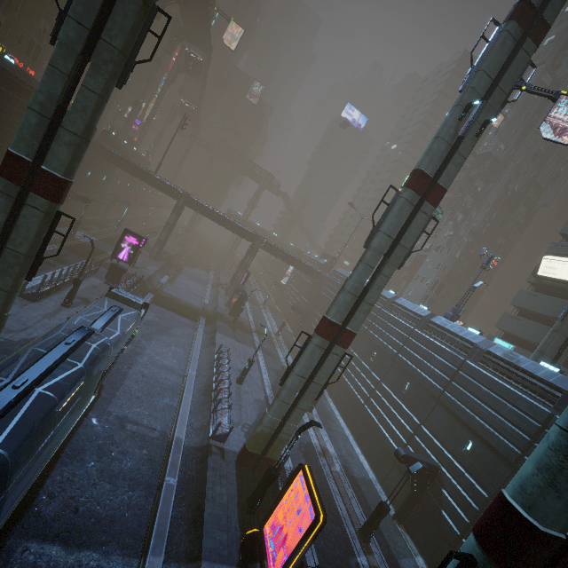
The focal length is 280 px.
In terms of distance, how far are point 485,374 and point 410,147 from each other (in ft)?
254

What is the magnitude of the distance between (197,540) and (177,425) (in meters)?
6.43

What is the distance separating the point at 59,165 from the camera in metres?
11.3

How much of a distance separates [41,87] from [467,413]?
28.3m

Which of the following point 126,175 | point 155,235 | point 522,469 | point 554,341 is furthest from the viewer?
point 155,235

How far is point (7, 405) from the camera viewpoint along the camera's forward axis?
24.5ft

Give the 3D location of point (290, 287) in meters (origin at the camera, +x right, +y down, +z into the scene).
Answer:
(1.48, 0.89, 63.19)

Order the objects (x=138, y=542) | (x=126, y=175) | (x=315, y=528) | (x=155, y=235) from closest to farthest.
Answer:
(x=315, y=528)
(x=138, y=542)
(x=126, y=175)
(x=155, y=235)

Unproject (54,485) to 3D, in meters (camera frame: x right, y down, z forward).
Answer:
(-9.62, 8.46, 11.91)

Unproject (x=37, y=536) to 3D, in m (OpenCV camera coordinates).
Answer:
(-8.89, 9.11, 10.25)

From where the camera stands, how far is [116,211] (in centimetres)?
6047

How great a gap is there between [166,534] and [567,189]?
9834 cm

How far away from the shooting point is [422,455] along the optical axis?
62.7ft

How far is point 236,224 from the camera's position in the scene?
46.3 meters

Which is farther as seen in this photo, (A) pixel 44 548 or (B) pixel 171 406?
(B) pixel 171 406

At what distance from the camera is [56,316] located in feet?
66.1

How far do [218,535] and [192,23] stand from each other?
70.1 m

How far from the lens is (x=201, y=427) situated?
18.7 metres

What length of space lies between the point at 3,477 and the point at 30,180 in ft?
34.3

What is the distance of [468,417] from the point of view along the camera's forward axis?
19141 mm

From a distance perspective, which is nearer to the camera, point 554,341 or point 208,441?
point 208,441

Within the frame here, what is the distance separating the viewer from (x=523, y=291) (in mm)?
31375

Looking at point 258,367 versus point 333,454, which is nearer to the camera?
point 333,454
